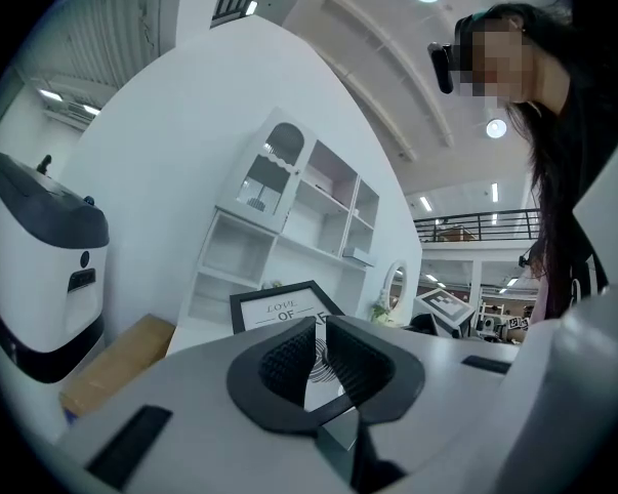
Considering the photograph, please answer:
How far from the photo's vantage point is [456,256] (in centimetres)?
285.0

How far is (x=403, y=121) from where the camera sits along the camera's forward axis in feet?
11.661

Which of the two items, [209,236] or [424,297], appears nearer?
[424,297]

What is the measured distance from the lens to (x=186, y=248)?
2.324 feet

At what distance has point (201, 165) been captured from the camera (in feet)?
2.421

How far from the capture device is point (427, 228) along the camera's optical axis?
404.8 cm

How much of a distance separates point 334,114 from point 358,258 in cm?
148.0

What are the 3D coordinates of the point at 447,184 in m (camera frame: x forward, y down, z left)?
(3.651, -1.955, -4.350)

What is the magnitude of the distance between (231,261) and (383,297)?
60.62 inches

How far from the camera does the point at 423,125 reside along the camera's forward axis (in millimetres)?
3341

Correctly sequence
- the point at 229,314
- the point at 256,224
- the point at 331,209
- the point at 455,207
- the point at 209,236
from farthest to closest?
the point at 455,207
the point at 331,209
the point at 229,314
the point at 256,224
the point at 209,236

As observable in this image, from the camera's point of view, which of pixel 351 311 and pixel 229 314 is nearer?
pixel 229 314

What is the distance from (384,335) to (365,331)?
0.037 feet

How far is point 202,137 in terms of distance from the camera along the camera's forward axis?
0.723 metres

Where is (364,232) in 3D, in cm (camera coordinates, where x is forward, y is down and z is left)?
(116.7, -11.7, -43.4)

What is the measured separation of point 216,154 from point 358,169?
125.8cm

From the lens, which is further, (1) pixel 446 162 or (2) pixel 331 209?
(1) pixel 446 162

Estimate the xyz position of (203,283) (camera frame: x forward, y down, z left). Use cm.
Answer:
(73.6, 19.6, 56.7)

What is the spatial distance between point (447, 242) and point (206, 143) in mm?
4784

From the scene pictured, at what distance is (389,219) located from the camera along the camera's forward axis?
5.630 ft

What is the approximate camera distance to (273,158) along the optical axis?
0.685m

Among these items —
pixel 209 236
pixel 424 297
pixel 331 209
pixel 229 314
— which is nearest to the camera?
pixel 424 297

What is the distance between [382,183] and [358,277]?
124.2cm
